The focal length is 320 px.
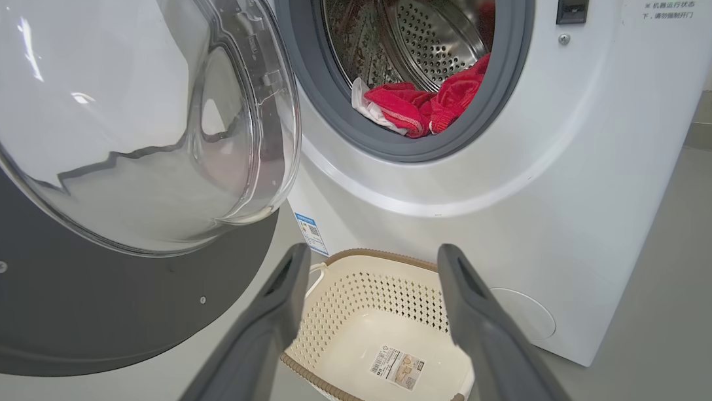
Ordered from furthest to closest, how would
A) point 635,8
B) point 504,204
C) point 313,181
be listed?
1. point 313,181
2. point 504,204
3. point 635,8

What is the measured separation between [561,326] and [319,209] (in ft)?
1.537

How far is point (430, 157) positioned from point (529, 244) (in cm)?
16.8

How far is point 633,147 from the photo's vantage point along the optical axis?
0.906 ft

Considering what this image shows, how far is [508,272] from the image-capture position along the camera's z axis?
0.437 m

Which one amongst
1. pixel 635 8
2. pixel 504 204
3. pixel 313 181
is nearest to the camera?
pixel 635 8

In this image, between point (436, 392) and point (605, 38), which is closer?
point (605, 38)

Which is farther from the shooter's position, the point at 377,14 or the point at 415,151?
the point at 377,14

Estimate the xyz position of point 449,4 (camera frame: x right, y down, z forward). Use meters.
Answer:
(0.199, -0.417, 0.711)

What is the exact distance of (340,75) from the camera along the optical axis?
22.82 inches

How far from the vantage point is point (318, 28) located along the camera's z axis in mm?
541

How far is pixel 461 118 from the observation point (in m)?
0.386

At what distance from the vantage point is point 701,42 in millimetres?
217

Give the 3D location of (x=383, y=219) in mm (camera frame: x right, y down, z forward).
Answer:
(46, 34, 550)

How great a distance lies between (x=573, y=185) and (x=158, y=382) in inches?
30.30

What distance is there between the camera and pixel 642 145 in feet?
0.890

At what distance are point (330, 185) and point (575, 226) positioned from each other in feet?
1.280

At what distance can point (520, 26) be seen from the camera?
30.4cm

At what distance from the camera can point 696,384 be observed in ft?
1.186

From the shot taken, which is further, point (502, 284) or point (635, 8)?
point (502, 284)

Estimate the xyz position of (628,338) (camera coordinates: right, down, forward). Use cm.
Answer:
(40.9, 20.5, 44.6)

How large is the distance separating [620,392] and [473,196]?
32.9 centimetres

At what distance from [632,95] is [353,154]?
0.370m
